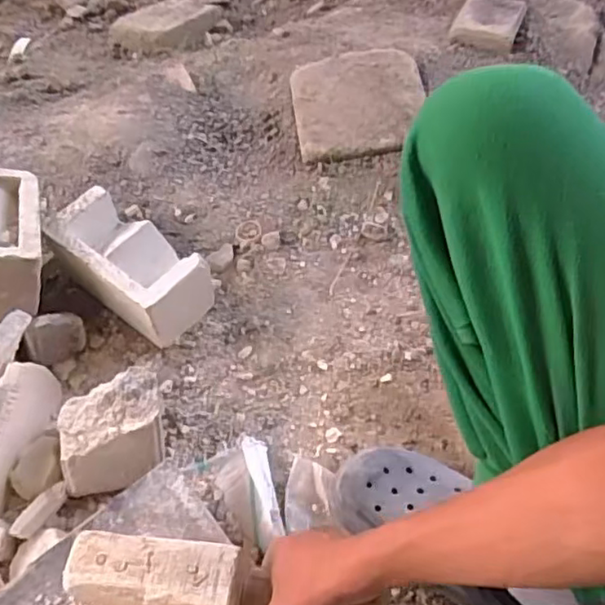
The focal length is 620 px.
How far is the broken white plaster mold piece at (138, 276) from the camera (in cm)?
80.8
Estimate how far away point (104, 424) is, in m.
0.644
